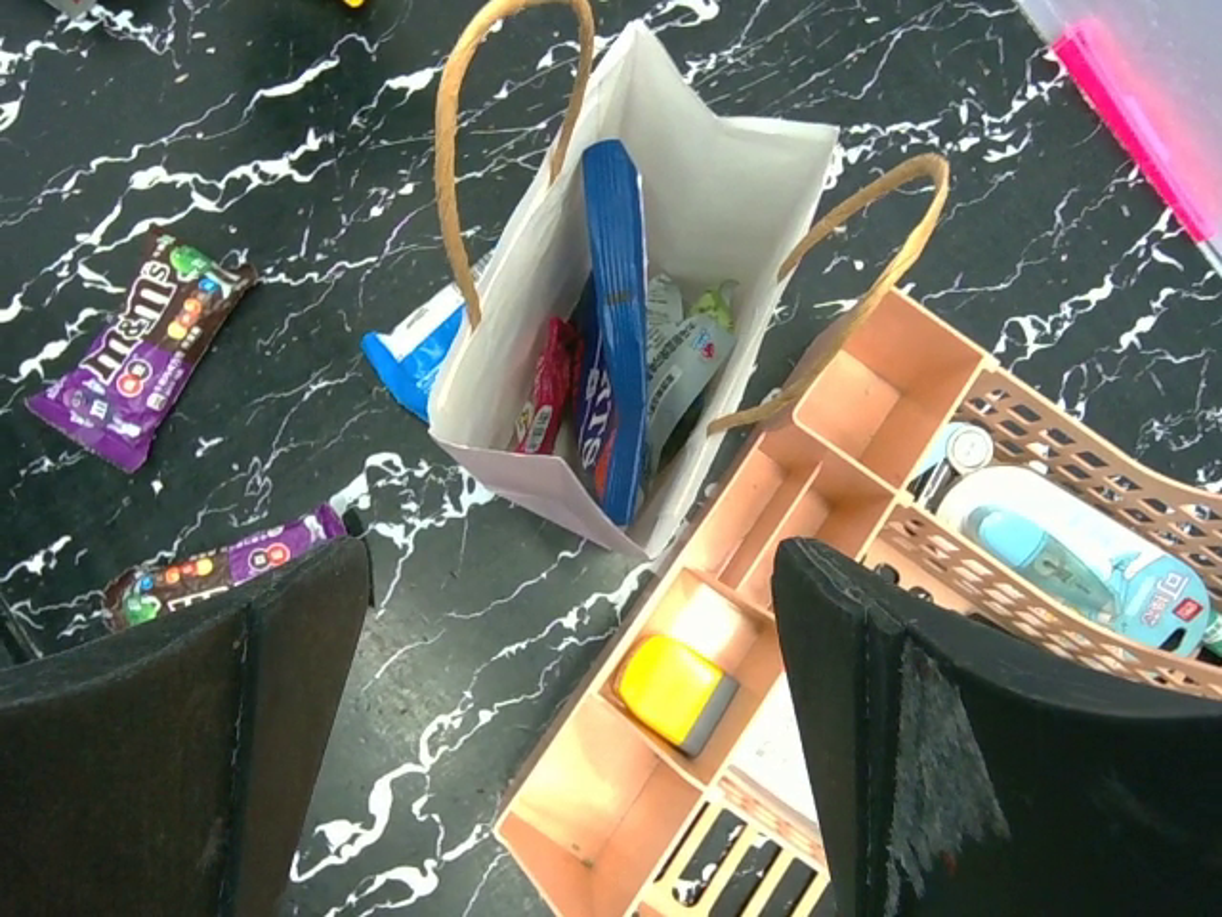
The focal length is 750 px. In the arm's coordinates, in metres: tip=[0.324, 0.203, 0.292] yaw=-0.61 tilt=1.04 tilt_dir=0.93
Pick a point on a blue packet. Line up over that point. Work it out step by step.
Blue packet: at (613, 390)
Where the gripper would land: (562, 572)
Gap right in the image ~ 0.017 m
Gap up in the image ~ 0.061 m
Image right, in the arm's axes = (cos(yaw), sin(yaw)) = (cos(-0.61), sin(-0.61)) = (0.820, -0.573)
Image up, in the arm's axes = (-sin(yaw), cos(yaw)) = (0.573, 0.820)
Move = gap right * image right + gap up * image up = 0.017 * (0.820, -0.573) + 0.061 * (0.573, 0.820) = (0.049, 0.040) m
Goal = tip + move = (0.324, 0.203) + (0.049, 0.040) = (0.373, 0.243) m
Distance to move = sqrt(0.049**2 + 0.040**2) = 0.063 m
Lined up before the move (within 0.02 m)? 0.063 >= 0.02, so no
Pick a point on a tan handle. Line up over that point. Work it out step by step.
Tan handle: at (451, 85)
Where the gripper would land: (562, 572)
Gap right in the image ~ -0.024 m
Gap up in the image ~ 0.094 m
Image right, in the arm's axes = (cos(yaw), sin(yaw)) = (cos(-0.61), sin(-0.61)) = (0.820, -0.573)
Image up, in the arm's axes = (-sin(yaw), cos(yaw)) = (0.573, 0.820)
Move = gap right * image right + gap up * image up = -0.024 * (0.820, -0.573) + 0.094 * (0.573, 0.820) = (0.034, 0.091) m
Goal = tip + move = (0.324, 0.203) + (0.034, 0.091) = (0.358, 0.294) m
Distance to move = sqrt(0.034**2 + 0.091**2) = 0.097 m
Lined up before the move (within 0.02 m)? 0.097 >= 0.02, so no
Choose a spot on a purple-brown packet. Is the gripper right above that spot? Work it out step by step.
Purple-brown packet: at (111, 402)
Where the gripper would land: (562, 572)
Gap right in the image ~ -0.238 m
Gap up in the image ~ 0.089 m
Image right, in the arm's axes = (cos(yaw), sin(yaw)) = (cos(-0.61), sin(-0.61)) = (0.820, -0.573)
Image up, in the arm's axes = (-sin(yaw), cos(yaw)) = (0.573, 0.820)
Move = gap right * image right + gap up * image up = -0.238 * (0.820, -0.573) + 0.089 * (0.573, 0.820) = (-0.144, 0.209) m
Goal = tip + move = (0.324, 0.203) + (-0.144, 0.209) = (0.180, 0.412) m
Distance to move = sqrt((-0.144)**2 + 0.209**2) = 0.254 m
Lined up (within 0.02 m)? 0.254 >= 0.02, so no
